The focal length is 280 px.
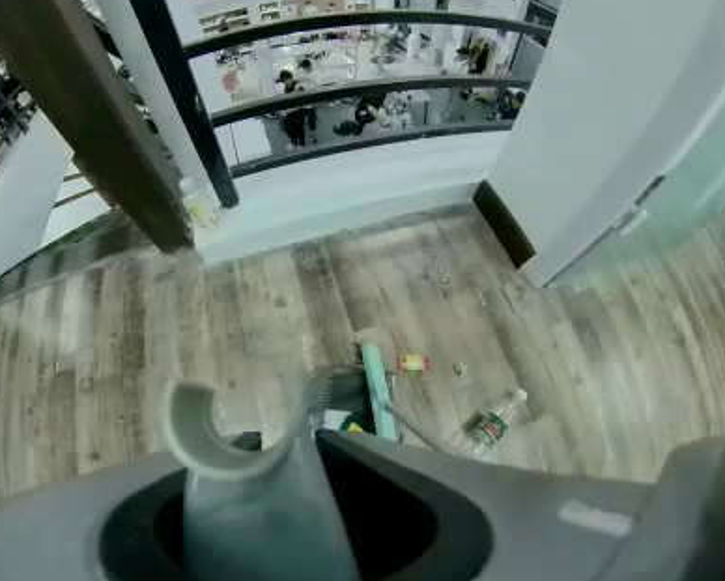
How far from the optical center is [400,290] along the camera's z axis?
0.902 meters

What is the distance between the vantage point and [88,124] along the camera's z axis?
381mm

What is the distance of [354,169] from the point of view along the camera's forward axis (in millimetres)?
982

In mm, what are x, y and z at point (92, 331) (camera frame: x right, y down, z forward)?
(-924, 144, 684)

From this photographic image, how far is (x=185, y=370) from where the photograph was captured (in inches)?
27.40

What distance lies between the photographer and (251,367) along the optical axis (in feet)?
2.412

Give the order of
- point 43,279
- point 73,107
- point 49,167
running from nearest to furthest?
point 73,107 < point 43,279 < point 49,167

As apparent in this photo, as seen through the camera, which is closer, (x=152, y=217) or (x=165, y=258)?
(x=152, y=217)

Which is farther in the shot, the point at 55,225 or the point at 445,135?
the point at 55,225

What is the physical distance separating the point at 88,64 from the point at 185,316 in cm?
73.0

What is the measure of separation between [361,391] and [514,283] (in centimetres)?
64.5

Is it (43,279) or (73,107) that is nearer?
(73,107)

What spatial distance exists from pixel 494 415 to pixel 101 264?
143.7cm

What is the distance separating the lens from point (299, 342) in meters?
0.787

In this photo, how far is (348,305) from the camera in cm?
85.7

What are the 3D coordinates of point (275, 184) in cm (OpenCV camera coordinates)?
(-28.7, -37.7, 91.7)

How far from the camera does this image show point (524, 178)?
86.9cm

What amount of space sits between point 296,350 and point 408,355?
0.319 m

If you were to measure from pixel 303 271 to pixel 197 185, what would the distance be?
428 millimetres

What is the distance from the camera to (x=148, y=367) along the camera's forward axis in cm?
67.8

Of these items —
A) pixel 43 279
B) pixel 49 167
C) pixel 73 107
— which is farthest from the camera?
pixel 49 167

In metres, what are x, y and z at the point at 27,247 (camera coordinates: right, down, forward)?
(-2.300, -0.346, 1.083)

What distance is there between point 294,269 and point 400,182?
481 millimetres
